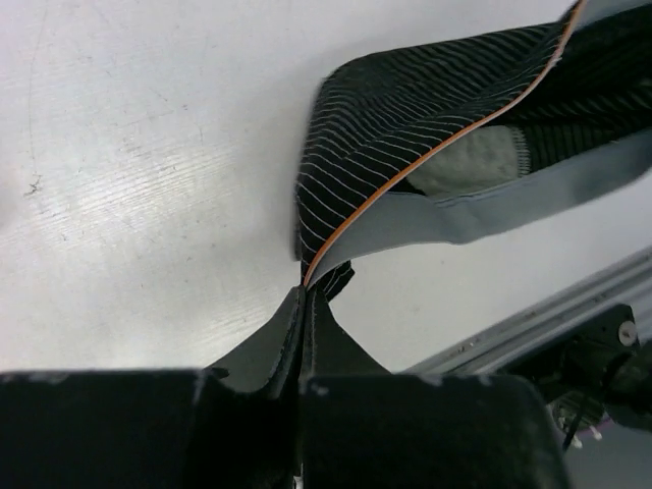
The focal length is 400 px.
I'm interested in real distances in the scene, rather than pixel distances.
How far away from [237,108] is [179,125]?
0.174 ft

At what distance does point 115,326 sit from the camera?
34.3 centimetres

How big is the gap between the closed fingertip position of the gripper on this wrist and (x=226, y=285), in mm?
233

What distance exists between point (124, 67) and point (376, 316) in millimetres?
320

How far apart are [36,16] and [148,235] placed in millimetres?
188

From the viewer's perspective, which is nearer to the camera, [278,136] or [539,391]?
[278,136]

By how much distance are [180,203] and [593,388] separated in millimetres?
460

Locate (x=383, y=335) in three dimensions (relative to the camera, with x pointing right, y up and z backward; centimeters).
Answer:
(6.2, -8.9, -41.4)

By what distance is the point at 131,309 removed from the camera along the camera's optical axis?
0.35 metres

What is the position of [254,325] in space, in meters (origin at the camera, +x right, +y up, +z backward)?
(-0.065, -0.072, -0.376)

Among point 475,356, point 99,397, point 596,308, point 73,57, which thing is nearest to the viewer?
point 99,397

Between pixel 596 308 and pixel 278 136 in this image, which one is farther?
pixel 596 308

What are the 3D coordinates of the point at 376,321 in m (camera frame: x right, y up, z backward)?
(0.054, -0.074, -0.410)

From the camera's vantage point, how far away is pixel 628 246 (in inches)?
19.58

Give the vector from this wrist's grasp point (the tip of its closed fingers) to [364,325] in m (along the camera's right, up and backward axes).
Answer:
(0.046, -0.060, -0.257)

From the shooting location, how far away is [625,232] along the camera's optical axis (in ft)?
1.62

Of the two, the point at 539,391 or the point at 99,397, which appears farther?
the point at 539,391

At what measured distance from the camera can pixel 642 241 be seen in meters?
0.50

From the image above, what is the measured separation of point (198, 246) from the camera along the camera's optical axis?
357 millimetres

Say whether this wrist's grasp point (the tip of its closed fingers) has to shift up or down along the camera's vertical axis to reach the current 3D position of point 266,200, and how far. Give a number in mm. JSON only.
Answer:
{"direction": "up", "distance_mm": 62}

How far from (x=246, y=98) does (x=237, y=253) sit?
0.14m

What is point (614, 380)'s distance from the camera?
390 millimetres

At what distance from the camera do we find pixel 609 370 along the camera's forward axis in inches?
16.04

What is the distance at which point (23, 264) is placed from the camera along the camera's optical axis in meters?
0.32

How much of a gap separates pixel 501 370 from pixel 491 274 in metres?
0.11

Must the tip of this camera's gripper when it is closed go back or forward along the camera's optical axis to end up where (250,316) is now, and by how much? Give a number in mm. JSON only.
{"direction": "forward", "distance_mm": 225}

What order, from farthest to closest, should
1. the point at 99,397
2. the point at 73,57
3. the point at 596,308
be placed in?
1. the point at 596,308
2. the point at 73,57
3. the point at 99,397
